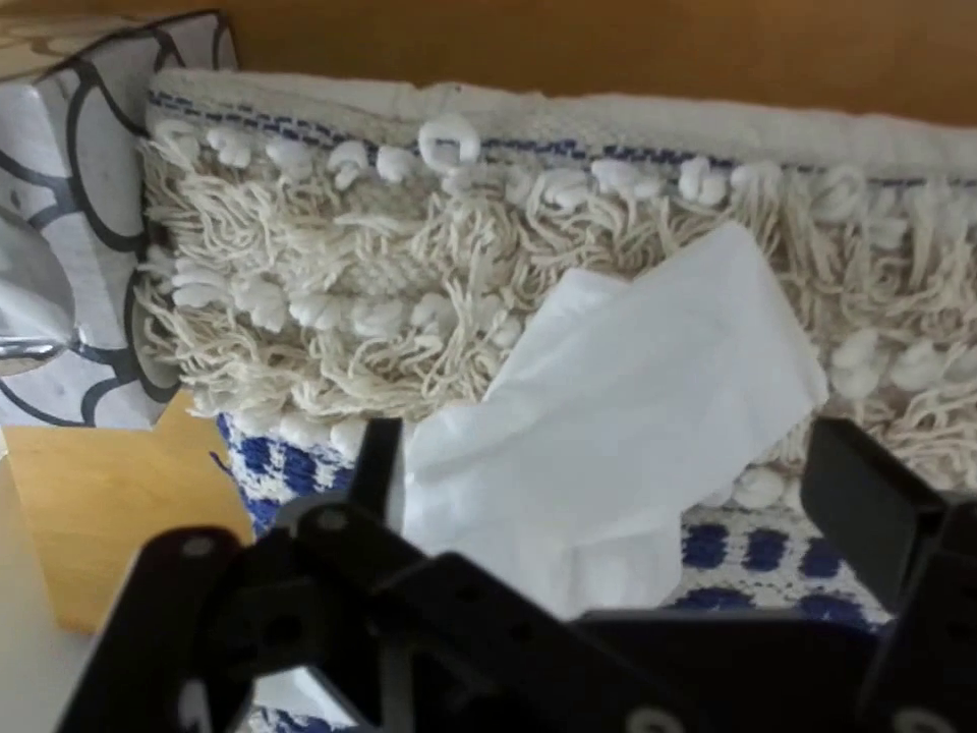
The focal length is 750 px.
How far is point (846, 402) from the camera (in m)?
0.232
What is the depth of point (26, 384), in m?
0.247
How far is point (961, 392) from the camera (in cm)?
22.6
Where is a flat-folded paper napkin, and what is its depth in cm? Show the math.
Location: (661, 378)
Endpoints: (524, 332), (696, 502)
Apparent span = sqrt((696 - 524)**2 + (502 - 332)**2) = 242 px
Actual span ~ 6.9 cm
Distance = focal length * actual span / apparent span = 750 * 6.9 / 242 = 21.4 cm
